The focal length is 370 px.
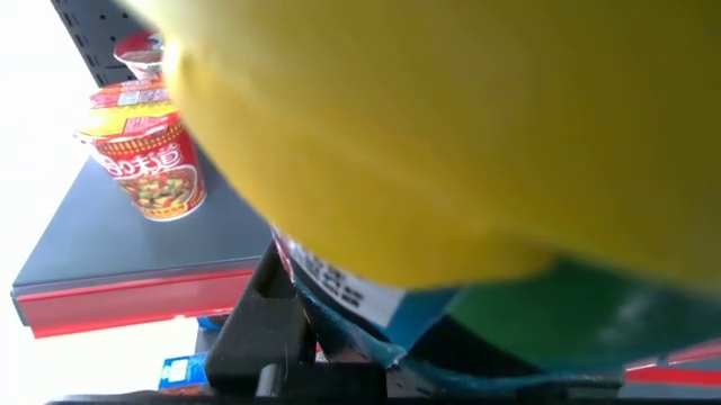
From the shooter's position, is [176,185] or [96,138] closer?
[96,138]

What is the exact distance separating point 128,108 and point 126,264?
0.433 ft

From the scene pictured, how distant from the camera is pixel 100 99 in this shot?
1.013ft

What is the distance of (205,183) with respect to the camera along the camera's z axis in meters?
0.38

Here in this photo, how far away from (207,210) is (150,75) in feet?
0.47

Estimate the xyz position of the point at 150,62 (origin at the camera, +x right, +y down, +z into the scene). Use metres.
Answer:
(-0.204, -0.142, 0.357)

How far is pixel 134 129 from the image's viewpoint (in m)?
0.28

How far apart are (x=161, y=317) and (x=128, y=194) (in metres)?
0.11

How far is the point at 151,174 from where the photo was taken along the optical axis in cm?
30.7

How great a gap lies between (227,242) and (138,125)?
0.12m

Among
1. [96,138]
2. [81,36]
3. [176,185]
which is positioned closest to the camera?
[96,138]

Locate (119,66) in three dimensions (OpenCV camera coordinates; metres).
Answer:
(-0.303, -0.178, 0.461)

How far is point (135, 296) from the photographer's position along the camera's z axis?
0.31 metres

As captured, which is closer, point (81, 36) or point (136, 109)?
point (136, 109)

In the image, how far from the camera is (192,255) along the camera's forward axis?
32.1 cm

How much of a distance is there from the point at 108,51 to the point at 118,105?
20.6cm

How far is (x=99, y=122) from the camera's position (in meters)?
0.28

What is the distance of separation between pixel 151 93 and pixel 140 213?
11.6 cm

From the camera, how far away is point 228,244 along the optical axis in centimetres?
33.0

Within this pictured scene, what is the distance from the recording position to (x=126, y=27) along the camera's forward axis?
0.43 meters

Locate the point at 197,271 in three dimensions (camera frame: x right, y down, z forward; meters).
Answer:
(-0.137, 0.054, 0.311)

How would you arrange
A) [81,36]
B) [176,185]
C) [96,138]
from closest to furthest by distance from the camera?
[96,138]
[176,185]
[81,36]
